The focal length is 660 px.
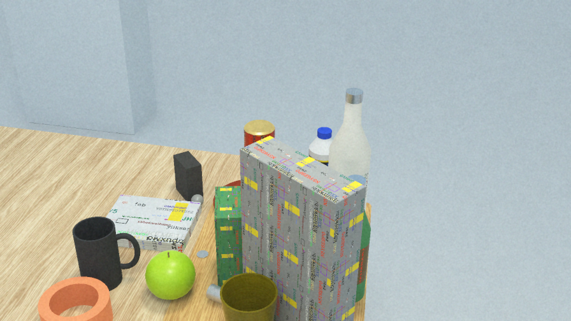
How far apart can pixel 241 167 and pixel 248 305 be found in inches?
9.17

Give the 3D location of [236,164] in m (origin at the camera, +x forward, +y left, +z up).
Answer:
(1.498, 0.112, -0.008)

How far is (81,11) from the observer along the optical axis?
2777 mm

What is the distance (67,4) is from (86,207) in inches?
66.86

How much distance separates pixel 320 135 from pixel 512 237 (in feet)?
4.480

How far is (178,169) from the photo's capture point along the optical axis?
4.459ft

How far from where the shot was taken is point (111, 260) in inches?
43.71

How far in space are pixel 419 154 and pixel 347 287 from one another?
6.805ft

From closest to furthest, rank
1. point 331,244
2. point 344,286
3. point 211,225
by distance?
point 331,244
point 344,286
point 211,225

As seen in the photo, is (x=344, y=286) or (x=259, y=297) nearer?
(x=344, y=286)

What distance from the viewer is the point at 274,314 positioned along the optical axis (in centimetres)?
103.9

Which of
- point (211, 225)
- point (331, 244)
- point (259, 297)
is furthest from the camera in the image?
point (211, 225)

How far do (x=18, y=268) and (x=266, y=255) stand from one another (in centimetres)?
49.2

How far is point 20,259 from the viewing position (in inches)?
47.37

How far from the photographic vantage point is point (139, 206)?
1310mm

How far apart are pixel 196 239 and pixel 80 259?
0.236 m

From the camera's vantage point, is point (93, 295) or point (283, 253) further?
point (93, 295)

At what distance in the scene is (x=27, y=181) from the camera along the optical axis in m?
1.425

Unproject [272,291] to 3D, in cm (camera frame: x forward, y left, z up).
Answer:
(100.3, 2.0, -20.0)

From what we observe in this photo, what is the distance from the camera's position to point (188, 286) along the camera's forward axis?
1095mm

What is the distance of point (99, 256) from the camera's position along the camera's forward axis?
109.1cm

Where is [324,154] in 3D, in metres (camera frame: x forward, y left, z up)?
(1.354, -0.079, 0.012)
